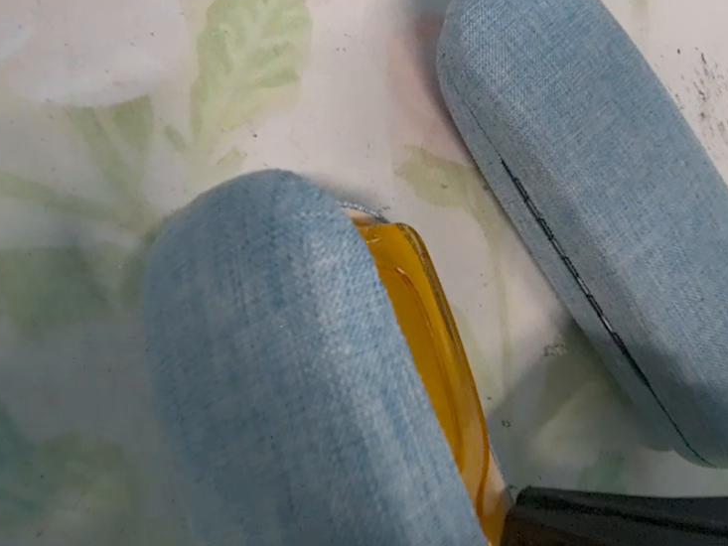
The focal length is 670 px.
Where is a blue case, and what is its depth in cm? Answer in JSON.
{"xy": [595, 162], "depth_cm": 18.1}
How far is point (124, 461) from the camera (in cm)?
14.6
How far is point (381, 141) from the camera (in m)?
0.195
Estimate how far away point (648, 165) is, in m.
0.187
